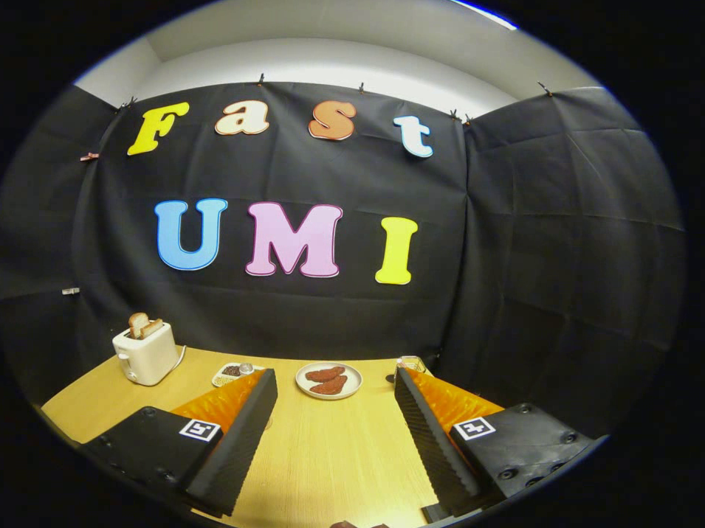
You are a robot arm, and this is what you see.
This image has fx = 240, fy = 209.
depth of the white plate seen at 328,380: 61.2 centimeters
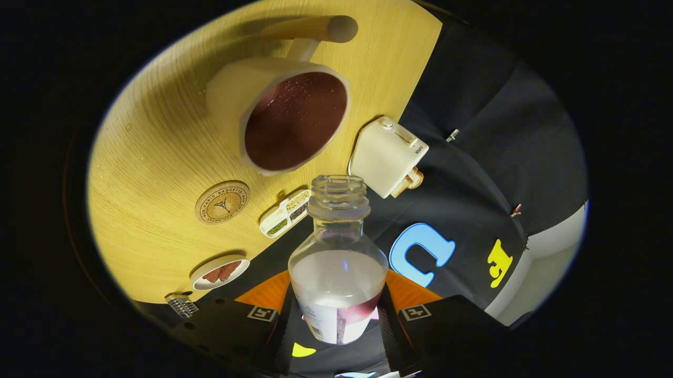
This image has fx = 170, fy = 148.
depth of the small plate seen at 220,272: 30.0 centimeters
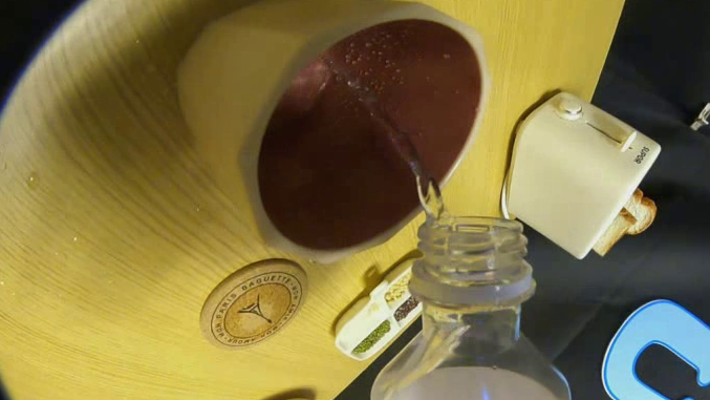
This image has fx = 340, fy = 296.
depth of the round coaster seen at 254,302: 23.1 centimeters
